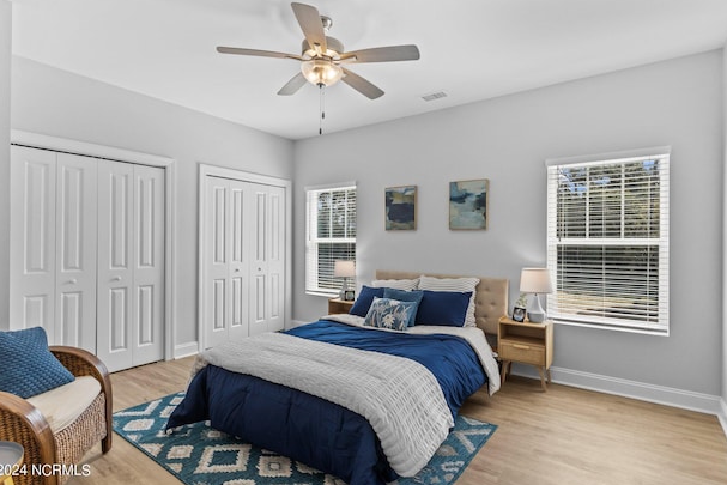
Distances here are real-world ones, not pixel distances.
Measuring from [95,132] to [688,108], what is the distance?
5.26m

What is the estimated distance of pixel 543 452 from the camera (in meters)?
2.55

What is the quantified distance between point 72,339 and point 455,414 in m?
3.47

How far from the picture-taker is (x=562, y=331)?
12.3 feet

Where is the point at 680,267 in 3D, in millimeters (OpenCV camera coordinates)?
(2598, 204, 3229)

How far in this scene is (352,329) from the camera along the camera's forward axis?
357 centimetres

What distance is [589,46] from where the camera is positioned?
3.07 metres

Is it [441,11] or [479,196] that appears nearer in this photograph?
[441,11]

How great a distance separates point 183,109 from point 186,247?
1572mm

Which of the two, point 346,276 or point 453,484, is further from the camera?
point 346,276

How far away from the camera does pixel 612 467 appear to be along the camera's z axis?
94.0 inches

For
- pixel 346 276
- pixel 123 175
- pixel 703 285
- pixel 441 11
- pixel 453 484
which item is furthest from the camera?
pixel 346 276

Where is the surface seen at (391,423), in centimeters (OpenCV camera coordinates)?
(15, 95, 210)

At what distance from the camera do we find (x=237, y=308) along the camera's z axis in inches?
203

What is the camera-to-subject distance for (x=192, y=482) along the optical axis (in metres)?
2.23

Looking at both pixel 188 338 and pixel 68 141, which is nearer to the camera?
pixel 68 141

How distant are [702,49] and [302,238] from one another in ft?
15.6

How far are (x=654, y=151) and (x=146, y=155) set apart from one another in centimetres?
480

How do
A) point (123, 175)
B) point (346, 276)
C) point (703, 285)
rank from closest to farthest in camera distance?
point (703, 285)
point (123, 175)
point (346, 276)

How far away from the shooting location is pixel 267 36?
2943 millimetres

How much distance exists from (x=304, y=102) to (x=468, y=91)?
1.73 meters

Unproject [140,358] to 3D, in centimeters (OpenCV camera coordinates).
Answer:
(-234, 122, 420)

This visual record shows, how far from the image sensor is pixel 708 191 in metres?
3.12
